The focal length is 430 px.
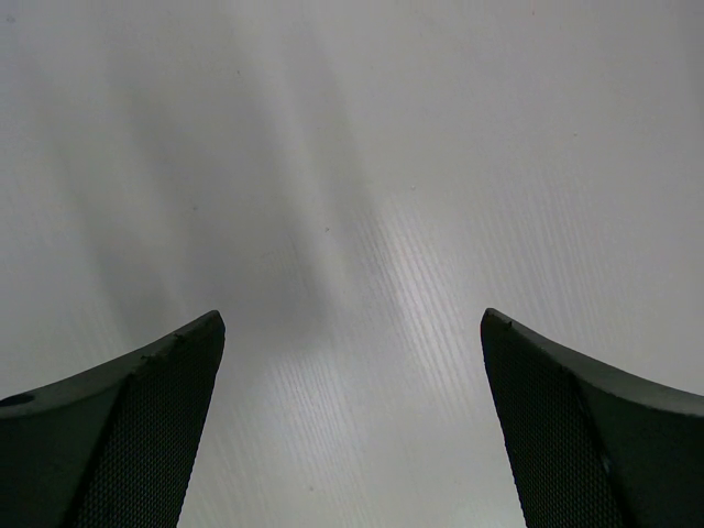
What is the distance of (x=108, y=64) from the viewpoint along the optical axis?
20.9cm

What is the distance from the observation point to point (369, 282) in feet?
0.788

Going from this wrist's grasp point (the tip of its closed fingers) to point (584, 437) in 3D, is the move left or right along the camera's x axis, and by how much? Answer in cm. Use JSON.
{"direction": "right", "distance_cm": 4.7}

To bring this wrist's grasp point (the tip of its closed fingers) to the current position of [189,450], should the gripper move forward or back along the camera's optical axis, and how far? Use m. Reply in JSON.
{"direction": "back", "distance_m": 0.030}

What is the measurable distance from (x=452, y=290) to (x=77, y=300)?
0.197 metres

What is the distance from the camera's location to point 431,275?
0.248 metres

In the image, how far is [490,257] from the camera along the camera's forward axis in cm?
25.6

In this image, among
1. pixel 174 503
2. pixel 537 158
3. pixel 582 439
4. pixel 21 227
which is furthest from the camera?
pixel 537 158

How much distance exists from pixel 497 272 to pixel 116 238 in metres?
0.209

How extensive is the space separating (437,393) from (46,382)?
0.665 ft

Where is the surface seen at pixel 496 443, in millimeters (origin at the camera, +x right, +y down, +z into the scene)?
(88, 108, 261)

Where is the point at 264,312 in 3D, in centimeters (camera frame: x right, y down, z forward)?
(-4.7, 2.4, 22.8)

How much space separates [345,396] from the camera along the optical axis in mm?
239

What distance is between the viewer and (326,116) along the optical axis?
0.233 m

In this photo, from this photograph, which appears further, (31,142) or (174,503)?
(31,142)

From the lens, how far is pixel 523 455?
11.4 centimetres

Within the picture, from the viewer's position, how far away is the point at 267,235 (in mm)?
227

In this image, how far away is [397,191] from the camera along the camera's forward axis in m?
0.243

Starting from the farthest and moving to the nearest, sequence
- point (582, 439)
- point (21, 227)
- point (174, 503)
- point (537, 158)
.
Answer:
point (537, 158)
point (21, 227)
point (174, 503)
point (582, 439)

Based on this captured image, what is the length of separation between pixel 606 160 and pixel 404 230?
146mm

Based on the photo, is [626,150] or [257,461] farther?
[626,150]

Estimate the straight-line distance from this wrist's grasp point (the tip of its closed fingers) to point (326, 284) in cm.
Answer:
8.7

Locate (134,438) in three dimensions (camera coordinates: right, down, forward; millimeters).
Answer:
(-46, 36, 91)

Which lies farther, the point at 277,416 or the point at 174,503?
the point at 277,416

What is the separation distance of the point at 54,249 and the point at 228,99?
0.368 ft

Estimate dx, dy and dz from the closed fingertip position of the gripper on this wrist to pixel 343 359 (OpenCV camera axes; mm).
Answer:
(-3, 33, 88)

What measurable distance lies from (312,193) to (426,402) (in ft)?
0.445
